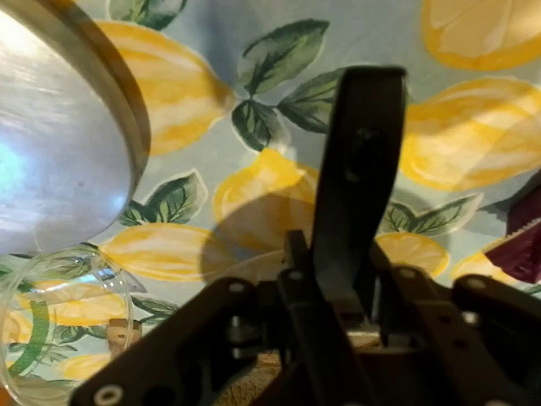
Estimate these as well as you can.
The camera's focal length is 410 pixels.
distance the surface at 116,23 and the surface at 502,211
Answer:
23.3 centimetres
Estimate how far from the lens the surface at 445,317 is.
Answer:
9.9 centimetres
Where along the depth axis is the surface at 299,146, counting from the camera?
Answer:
20.3 centimetres
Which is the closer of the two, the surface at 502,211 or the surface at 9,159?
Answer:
the surface at 9,159
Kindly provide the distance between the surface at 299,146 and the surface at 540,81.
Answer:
10.8 centimetres
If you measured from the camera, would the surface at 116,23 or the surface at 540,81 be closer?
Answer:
the surface at 116,23
